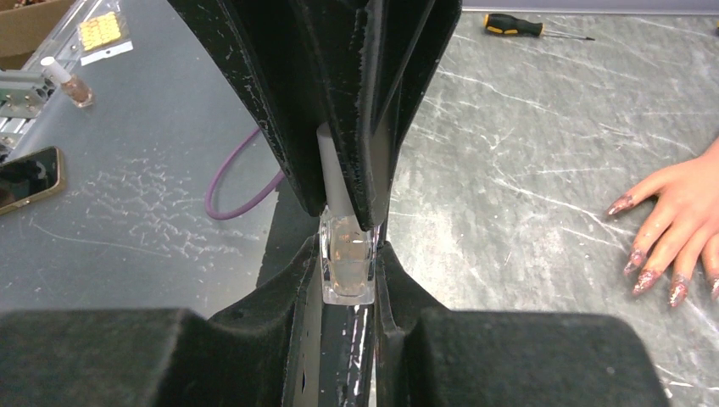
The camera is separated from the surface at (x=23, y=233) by 42.7 centimetres.
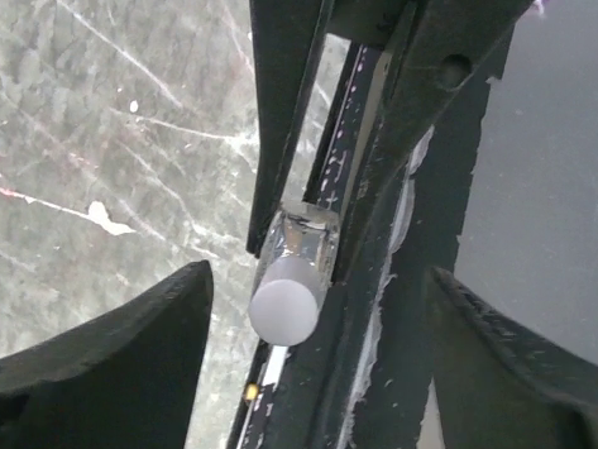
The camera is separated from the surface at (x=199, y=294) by 13.9 centimetres.
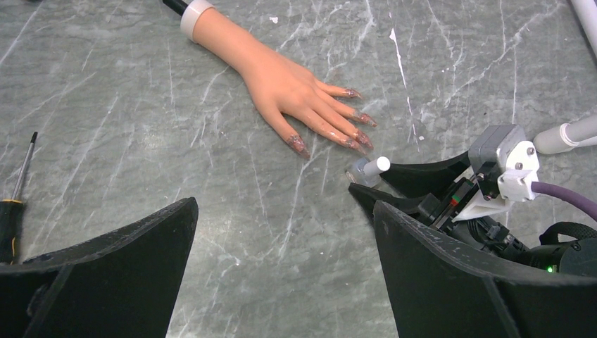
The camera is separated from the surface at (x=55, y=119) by 32.8 centimetres.
